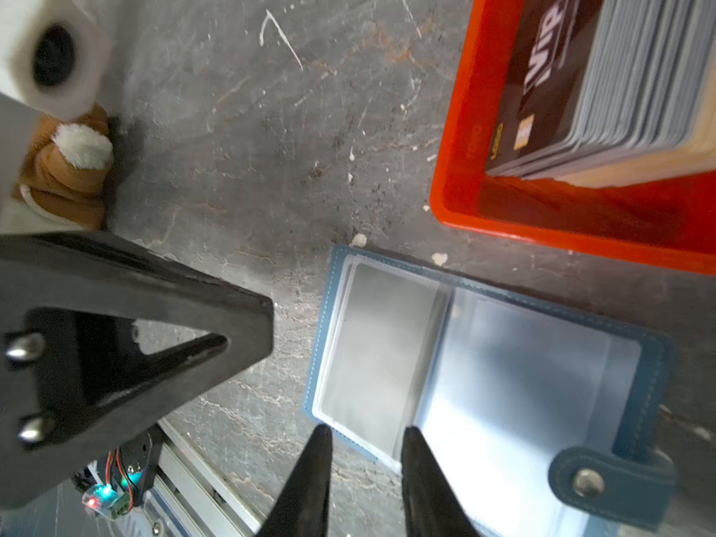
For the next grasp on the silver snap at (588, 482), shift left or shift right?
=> right
